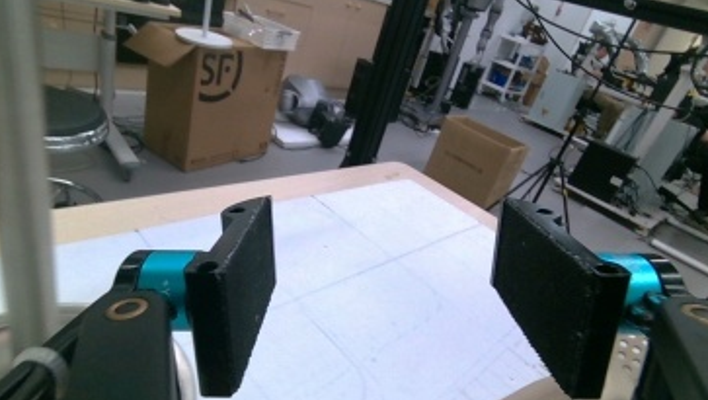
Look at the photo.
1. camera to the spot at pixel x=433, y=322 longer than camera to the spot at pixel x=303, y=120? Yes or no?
No.
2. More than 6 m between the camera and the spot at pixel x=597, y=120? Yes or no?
No.
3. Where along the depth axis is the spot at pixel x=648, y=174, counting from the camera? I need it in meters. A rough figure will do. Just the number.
2.8
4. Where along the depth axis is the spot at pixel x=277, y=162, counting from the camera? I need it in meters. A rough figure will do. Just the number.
2.1
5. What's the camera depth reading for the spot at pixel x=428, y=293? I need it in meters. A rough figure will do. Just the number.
0.4
